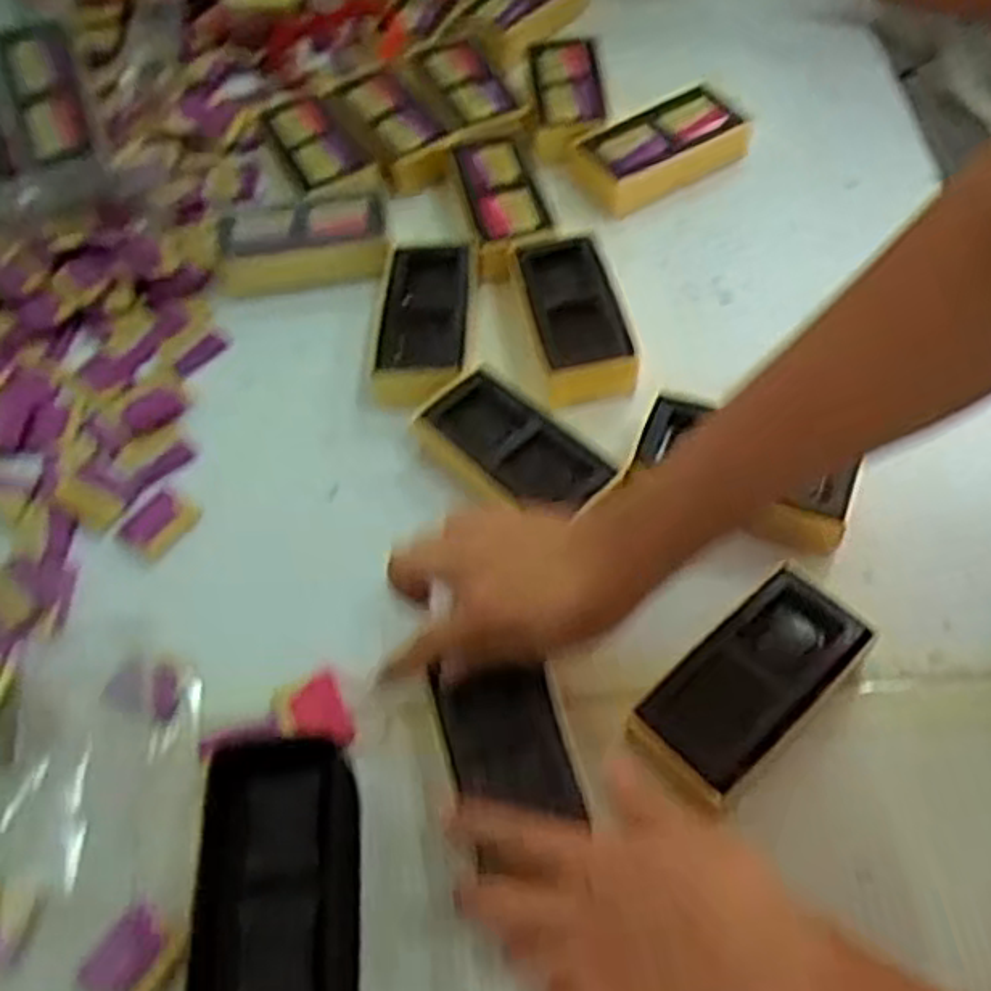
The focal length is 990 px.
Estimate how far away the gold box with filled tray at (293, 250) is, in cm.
65.2
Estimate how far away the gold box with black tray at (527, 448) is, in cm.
54.8
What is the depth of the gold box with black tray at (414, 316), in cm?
61.2
